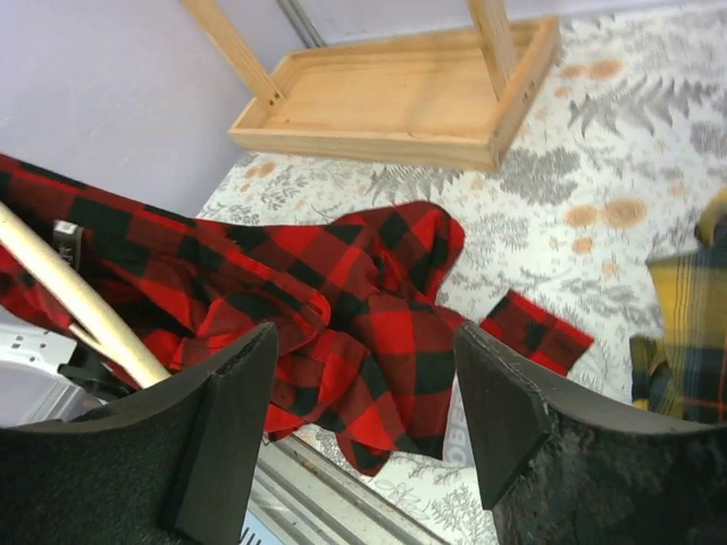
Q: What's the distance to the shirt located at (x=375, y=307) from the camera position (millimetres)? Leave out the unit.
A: 387
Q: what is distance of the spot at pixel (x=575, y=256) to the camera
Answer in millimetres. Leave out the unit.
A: 463
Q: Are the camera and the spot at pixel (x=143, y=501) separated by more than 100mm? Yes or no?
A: No.
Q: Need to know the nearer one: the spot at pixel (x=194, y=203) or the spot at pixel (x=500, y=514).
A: spot at pixel (x=500, y=514)
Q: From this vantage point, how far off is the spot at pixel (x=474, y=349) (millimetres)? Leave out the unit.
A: 128
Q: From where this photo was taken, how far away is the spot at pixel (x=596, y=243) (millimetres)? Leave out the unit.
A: 458
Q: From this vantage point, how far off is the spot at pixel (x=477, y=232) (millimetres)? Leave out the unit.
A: 538
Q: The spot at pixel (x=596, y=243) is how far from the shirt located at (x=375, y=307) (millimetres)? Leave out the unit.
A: 249
